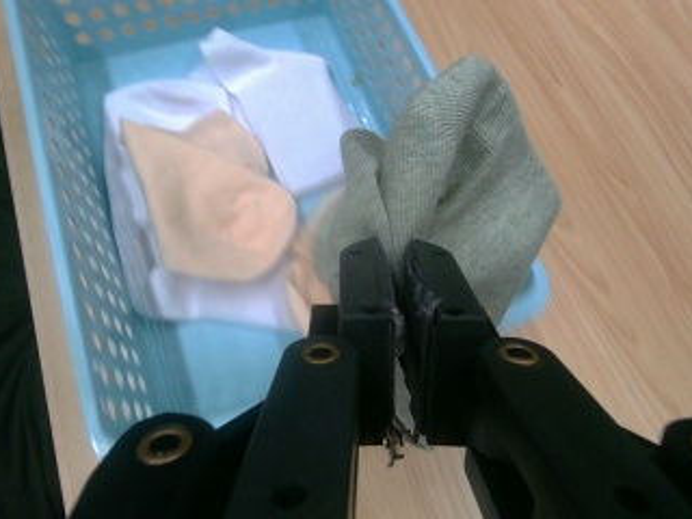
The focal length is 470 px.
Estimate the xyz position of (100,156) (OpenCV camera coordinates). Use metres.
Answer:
(-0.161, -0.067, 0.306)

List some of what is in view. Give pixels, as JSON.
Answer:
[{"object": "grey-green cloth", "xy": [450, 184]}]

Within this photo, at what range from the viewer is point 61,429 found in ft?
0.826

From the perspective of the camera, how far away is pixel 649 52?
408 millimetres

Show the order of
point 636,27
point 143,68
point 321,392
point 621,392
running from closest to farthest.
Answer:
point 321,392, point 621,392, point 143,68, point 636,27

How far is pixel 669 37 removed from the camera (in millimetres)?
417

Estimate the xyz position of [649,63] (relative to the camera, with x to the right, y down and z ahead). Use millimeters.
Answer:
(262, -169, 403)

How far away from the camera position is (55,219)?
0.207 meters

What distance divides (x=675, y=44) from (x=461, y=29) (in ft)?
0.649

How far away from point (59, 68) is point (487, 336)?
0.317 m

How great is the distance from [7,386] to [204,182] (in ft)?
0.582

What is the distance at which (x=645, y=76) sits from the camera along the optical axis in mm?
397

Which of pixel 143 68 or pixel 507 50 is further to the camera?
pixel 507 50

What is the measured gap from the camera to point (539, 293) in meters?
0.222

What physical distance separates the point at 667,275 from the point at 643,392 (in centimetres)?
8.8

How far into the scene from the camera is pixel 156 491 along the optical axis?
0.165 feet

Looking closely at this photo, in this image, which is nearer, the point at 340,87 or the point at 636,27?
the point at 340,87

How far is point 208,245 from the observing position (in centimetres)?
27.5
